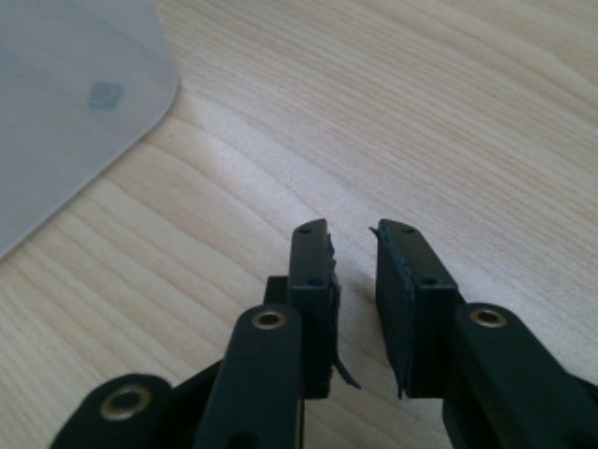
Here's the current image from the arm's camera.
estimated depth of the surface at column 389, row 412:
101 millimetres
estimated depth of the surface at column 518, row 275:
114 millimetres
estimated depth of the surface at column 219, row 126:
143 millimetres
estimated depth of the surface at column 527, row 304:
111 millimetres
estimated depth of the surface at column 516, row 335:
61 millimetres
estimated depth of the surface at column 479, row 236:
120 millimetres
